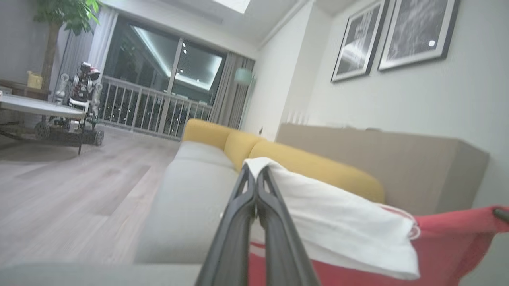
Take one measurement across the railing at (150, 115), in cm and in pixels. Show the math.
Real span ≈ 83.0 cm
Opposite edges: (146, 132), (158, 90)
Apparent span = √((158 - 146)² + (132 - 90)²) = 44 px
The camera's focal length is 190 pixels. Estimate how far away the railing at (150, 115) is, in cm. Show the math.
Depth = focal length × real span / apparent span = 190 × 83.0 / 44 = 358.4 cm
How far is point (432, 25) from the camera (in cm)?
102.2
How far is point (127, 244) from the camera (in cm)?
95.2
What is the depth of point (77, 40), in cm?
292.9
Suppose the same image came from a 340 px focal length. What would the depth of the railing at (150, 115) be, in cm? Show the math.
Depth = focal length × real span / apparent span = 340 × 83.0 / 44 = 641.4 cm
